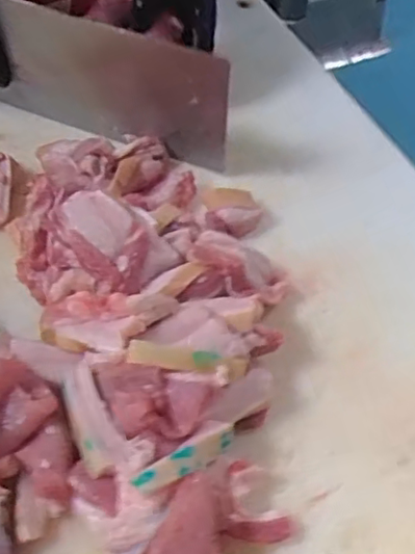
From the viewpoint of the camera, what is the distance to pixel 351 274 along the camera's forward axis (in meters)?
0.489

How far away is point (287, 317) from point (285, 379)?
5.7 cm

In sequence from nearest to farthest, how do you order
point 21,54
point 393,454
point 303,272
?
1. point 393,454
2. point 303,272
3. point 21,54

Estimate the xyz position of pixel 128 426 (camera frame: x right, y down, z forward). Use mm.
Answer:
(-41, 78, 346)

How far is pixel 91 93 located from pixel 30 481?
0.339m

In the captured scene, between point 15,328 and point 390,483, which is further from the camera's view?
point 15,328

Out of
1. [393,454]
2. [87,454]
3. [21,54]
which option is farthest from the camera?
[21,54]

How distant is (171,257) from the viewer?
1.409 feet

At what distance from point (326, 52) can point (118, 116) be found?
5.044ft

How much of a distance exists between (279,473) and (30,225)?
226 mm

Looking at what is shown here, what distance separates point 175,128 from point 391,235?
0.598ft

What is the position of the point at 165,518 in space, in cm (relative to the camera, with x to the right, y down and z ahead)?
(-2.0, 11.6, 31.8)

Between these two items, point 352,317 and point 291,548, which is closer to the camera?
point 291,548

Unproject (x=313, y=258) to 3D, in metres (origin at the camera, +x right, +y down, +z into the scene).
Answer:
(0.076, -0.013, 0.494)

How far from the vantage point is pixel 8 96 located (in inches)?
22.97

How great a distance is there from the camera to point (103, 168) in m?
0.504

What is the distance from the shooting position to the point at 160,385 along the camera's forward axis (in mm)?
362

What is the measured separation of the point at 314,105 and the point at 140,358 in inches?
12.82

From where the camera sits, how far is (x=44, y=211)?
44.9cm

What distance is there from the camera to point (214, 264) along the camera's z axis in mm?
428

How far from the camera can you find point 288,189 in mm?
534

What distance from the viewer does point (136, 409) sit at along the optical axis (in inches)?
13.60
